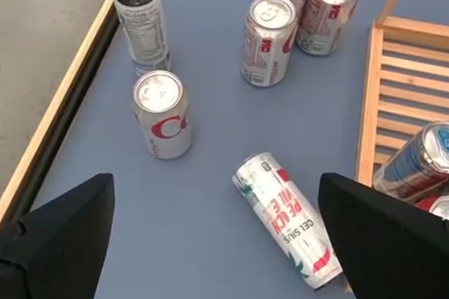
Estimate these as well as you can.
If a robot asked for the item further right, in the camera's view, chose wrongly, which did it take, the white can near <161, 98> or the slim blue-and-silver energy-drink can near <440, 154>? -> the white can
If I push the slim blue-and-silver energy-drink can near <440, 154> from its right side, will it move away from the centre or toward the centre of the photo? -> toward the centre
